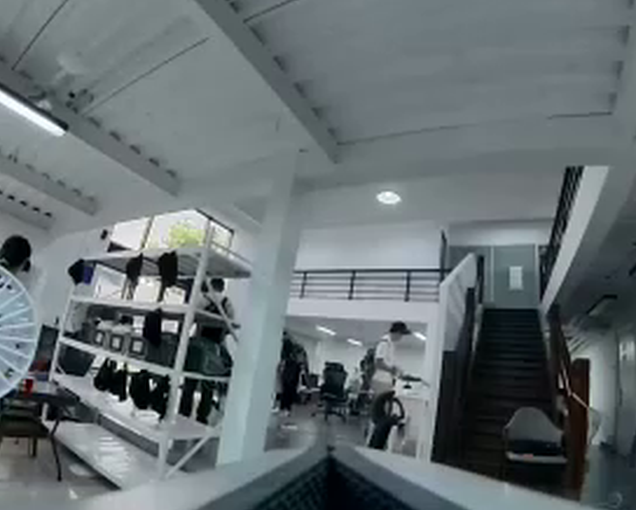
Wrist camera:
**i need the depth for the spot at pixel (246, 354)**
roughly 8 ft

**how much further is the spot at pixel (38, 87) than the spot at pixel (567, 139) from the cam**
roughly 2 ft

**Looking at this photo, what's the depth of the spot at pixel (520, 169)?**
roughly 7 ft

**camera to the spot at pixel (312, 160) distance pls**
roughly 9 ft

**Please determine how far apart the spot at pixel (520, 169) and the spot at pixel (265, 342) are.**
roughly 7 ft

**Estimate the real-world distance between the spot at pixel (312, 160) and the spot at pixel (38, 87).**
roughly 8 ft

